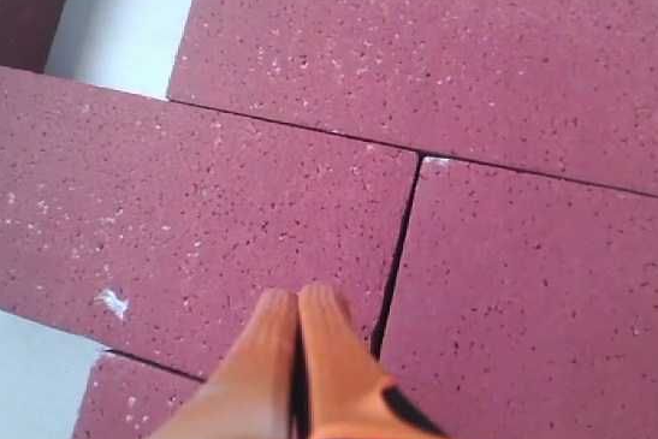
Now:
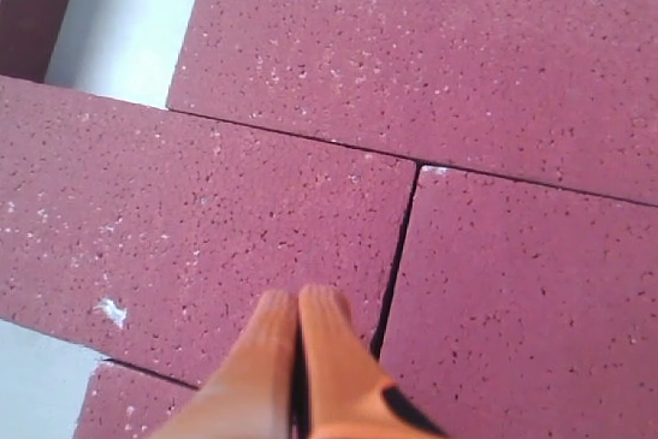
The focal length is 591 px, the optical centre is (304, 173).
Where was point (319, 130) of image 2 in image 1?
[320, 121]
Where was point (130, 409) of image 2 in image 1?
[131, 400]
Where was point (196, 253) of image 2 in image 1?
[197, 244]
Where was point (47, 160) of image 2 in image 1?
[47, 151]
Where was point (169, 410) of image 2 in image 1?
[170, 401]
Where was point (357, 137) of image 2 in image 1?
[359, 128]
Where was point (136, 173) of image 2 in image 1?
[137, 164]
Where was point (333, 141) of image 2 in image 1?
[335, 132]
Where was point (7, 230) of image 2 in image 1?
[8, 221]
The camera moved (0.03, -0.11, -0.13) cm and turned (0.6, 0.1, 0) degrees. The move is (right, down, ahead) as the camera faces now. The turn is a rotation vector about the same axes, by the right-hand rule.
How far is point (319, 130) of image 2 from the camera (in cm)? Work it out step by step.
In image 1: (320, 121)
Lens distortion: small
Without the rotation = (320, 121) rotated by (-0.6, -0.1, 0) degrees = (319, 127)
Parallax in y = 127 - 130 = -3 px, too small to triangulate
Estimated depth ≈ 27.3 cm
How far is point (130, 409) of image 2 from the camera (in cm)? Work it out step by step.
In image 1: (131, 400)
Lens distortion: small
Without the rotation = (131, 400) rotated by (-0.6, -0.1, 0) degrees = (129, 407)
Parallax in y = 407 - 409 = -2 px, too small to triangulate
Estimated depth ≈ 26.4 cm
